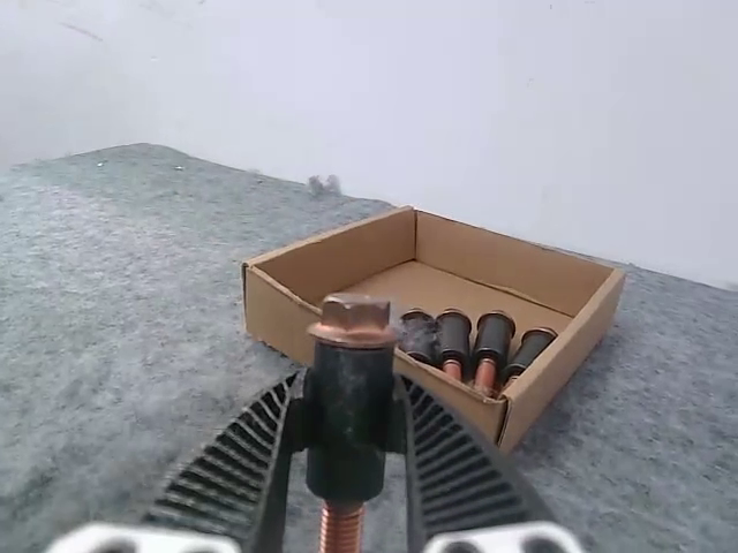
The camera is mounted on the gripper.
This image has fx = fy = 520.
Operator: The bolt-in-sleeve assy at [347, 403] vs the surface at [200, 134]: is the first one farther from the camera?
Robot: Nope
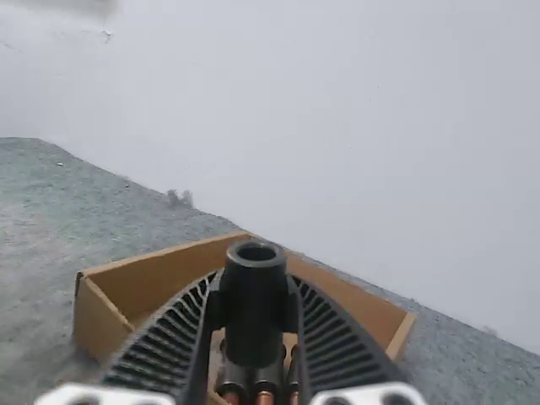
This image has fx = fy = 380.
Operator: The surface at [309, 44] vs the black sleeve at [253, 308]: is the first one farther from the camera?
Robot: Yep
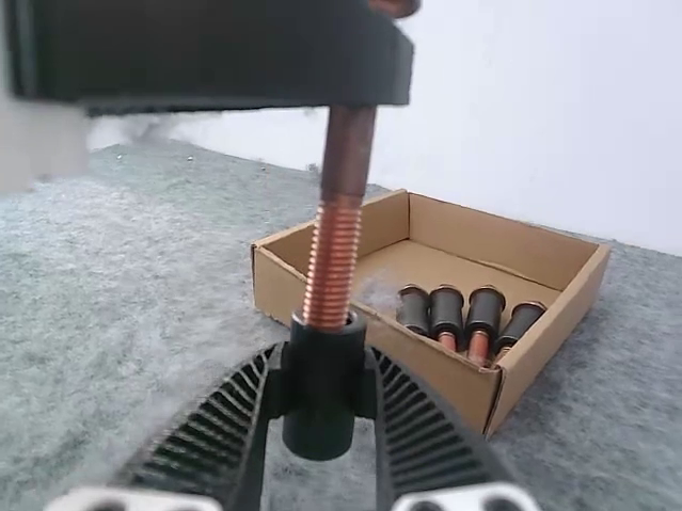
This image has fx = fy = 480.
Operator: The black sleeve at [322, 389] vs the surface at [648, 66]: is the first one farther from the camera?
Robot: Nope
